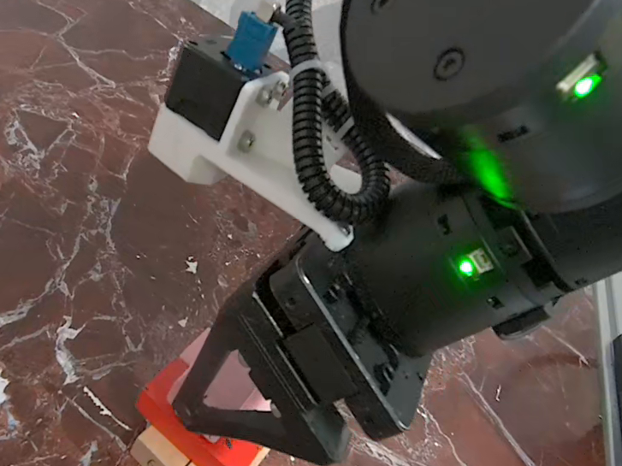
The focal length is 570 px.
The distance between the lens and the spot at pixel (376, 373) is 20.2 cm.
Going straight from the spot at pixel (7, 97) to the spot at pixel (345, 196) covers 33.9 cm.
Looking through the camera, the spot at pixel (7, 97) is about 41.8 cm away.
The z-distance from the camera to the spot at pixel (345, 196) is 20.2 cm.
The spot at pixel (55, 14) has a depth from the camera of 54.9 cm.
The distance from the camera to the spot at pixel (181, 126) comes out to 22.3 cm.
